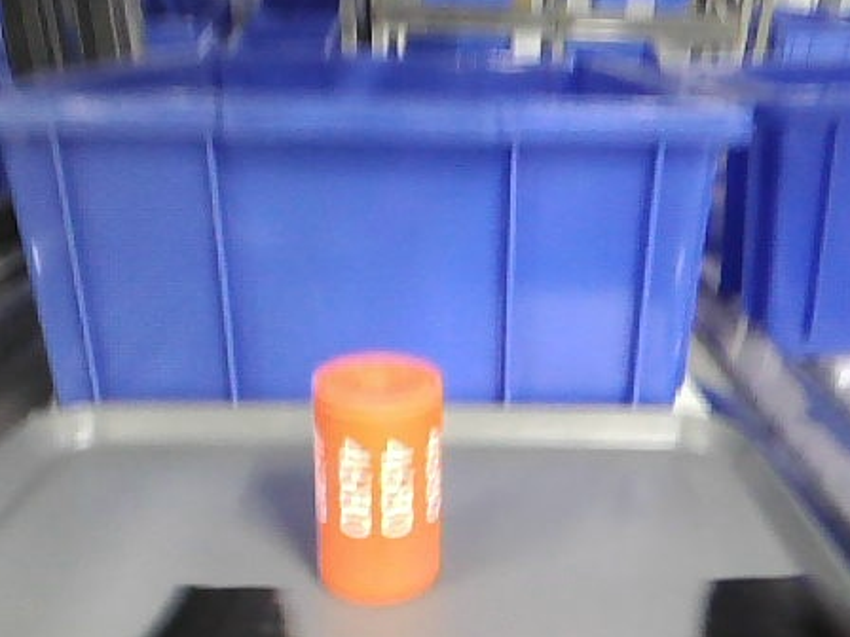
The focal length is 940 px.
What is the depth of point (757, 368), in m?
0.549
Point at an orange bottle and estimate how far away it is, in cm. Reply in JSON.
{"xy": [378, 402], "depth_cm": 31.9}
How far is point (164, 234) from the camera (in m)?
0.451
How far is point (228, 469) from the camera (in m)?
0.447
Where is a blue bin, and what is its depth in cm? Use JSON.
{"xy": [247, 218], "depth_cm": 45.0}
